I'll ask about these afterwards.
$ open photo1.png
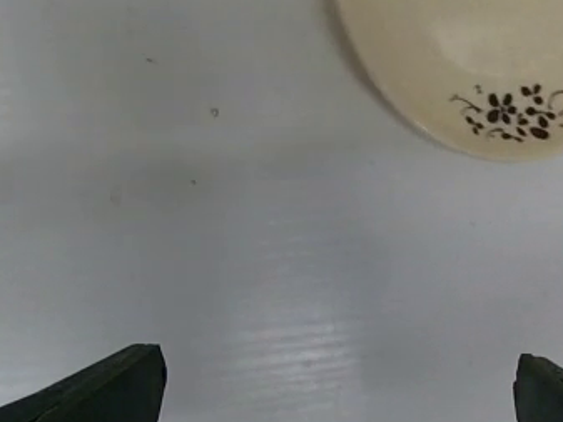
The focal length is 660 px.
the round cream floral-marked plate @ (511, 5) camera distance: 9.6 inches
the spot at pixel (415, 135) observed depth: 9.5 inches
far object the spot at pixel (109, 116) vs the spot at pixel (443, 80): The spot at pixel (443, 80)
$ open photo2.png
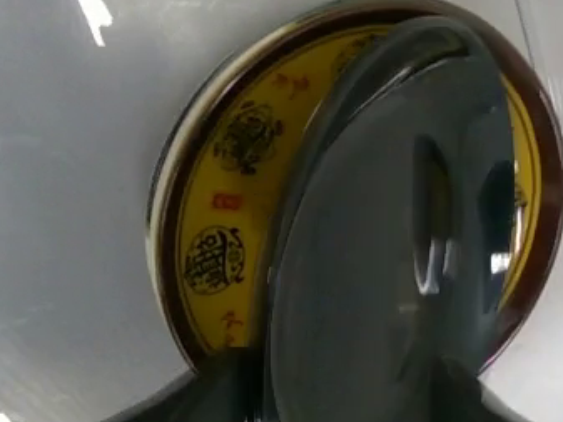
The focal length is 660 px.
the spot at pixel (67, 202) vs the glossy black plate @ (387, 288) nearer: The glossy black plate @ (387, 288)
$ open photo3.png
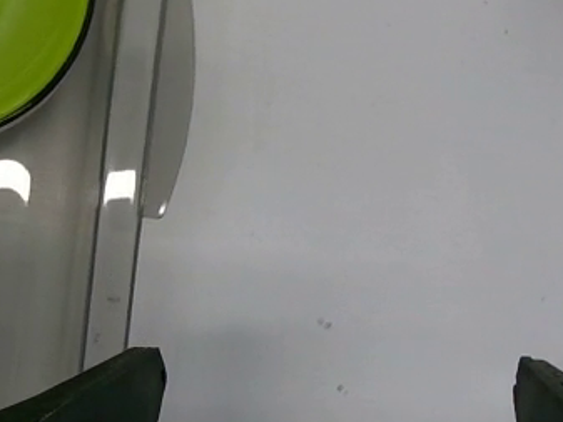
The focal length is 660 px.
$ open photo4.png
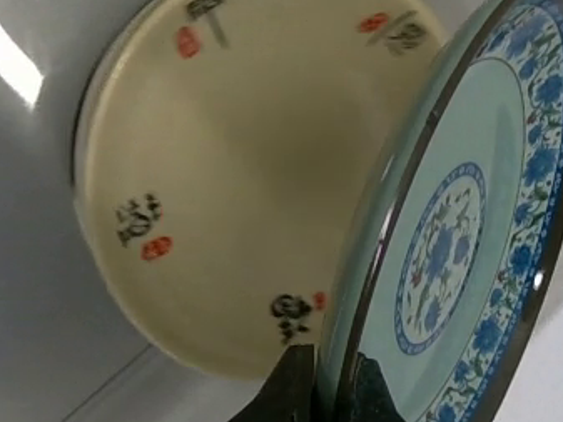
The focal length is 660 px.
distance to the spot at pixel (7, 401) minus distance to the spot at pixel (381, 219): 6.0 inches
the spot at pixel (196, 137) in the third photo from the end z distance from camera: 7.7 inches
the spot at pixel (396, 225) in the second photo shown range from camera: 6.5 inches
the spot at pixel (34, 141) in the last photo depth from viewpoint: 9.7 inches
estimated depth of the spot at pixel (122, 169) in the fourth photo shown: 8.5 inches
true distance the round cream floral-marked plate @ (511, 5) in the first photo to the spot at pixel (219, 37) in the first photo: 4.3 inches
